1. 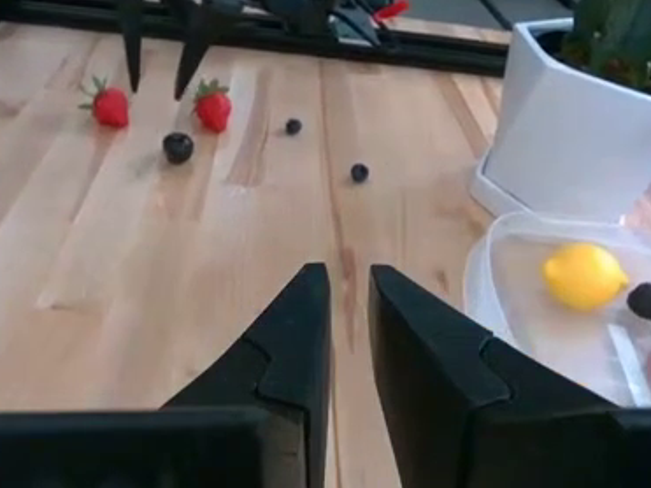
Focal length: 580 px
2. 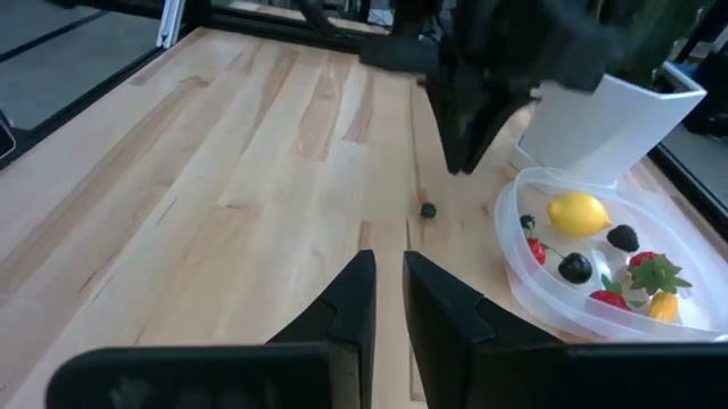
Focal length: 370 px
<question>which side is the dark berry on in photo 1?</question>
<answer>left</answer>
